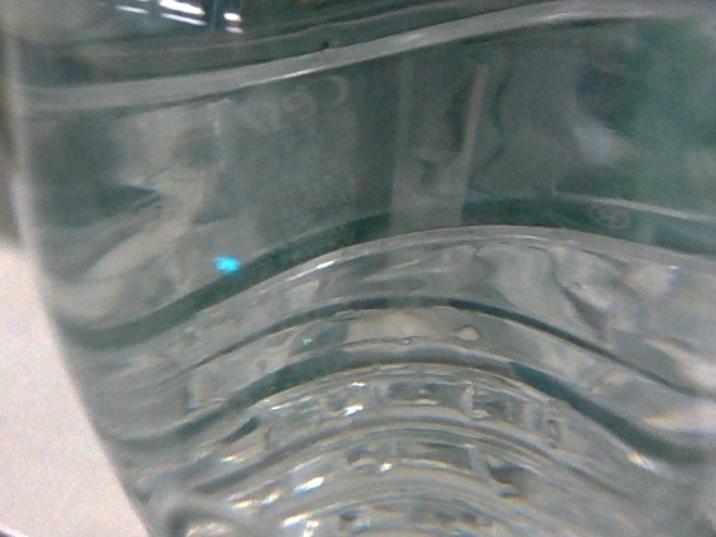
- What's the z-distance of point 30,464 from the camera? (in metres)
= 0.225
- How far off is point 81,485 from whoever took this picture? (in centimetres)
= 21.8
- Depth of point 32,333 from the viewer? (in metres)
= 0.261
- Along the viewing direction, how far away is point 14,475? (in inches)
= 8.8
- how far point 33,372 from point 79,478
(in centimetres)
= 5.7
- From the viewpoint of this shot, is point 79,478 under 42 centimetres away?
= Yes
